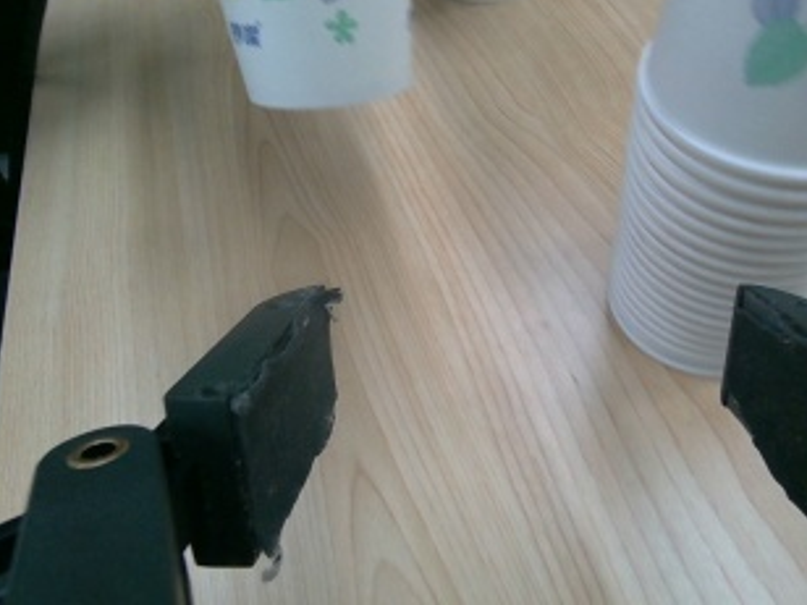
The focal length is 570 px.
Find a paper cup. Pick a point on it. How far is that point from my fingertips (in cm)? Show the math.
Where the fingertips would meet: pixel (528, 333), depth ~ 11.2 cm
Paper cup: pixel (320, 30), depth ~ 15.4 cm
Ahead = object depth - fingertip depth = 15.4 - 11.2 = 4.2 cm
Right of the fingertips ~ -5.3 cm
Down from the fingertips ~ -7.9 cm
Distance = sqrt(ahead**2 + right**2 + down**2) = sqrt(4.2**2 + (-5.3)**2 + (-7.9)**2) = 10.4 cm
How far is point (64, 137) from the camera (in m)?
0.314
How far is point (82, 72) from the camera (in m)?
0.350
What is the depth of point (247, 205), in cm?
26.7
